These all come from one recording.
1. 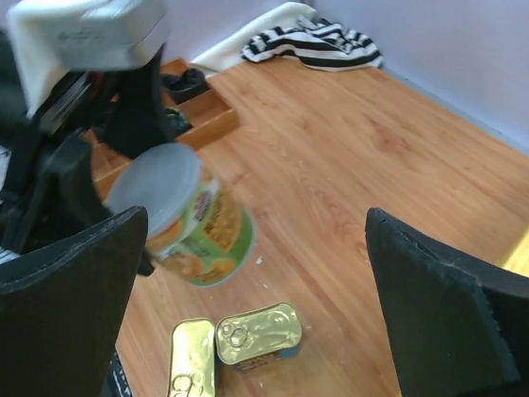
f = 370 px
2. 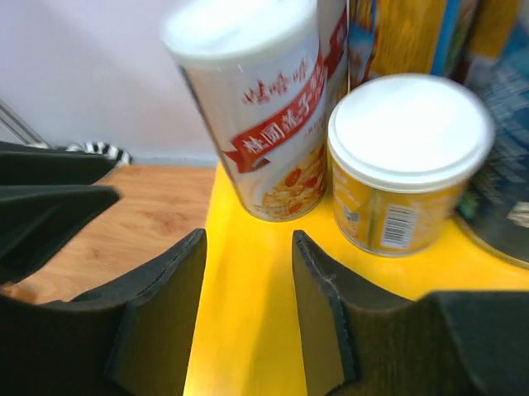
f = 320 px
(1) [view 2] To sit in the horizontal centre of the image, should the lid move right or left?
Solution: Left
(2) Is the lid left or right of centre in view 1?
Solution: Left
